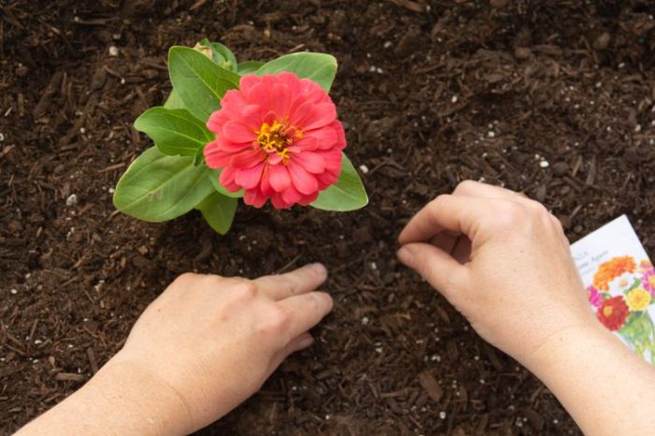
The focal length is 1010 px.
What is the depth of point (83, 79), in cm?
86.0
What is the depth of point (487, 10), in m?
0.897
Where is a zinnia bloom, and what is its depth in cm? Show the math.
Location: (277, 139)
Edges: (213, 113), (341, 167)
Size in the image = √((341 − 213)² + (167 − 113)²) = 139 px
Physical size ≈ 8.8 cm
Depth = focal length × physical size ÷ size in the image = 1010 × 8.8 ÷ 139 = 63.9 cm
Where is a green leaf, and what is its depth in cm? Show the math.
Location: (161, 186)
Edges: (114, 196), (208, 179)
Size in the image = √((208 − 114)² + (196 − 179)²) = 96 px
Physical size ≈ 7.0 cm
Depth = focal length × physical size ÷ size in the image = 1010 × 7.0 ÷ 96 = 73.6 cm
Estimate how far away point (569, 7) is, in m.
0.908
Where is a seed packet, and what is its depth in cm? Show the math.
Location: (619, 283)
Edges: (603, 226), (647, 361)
Size in the image = √((647 − 603)² + (361 − 226)²) = 142 px
Physical size ≈ 12.1 cm
Depth = focal length × physical size ÷ size in the image = 1010 × 12.1 ÷ 142 = 86.1 cm
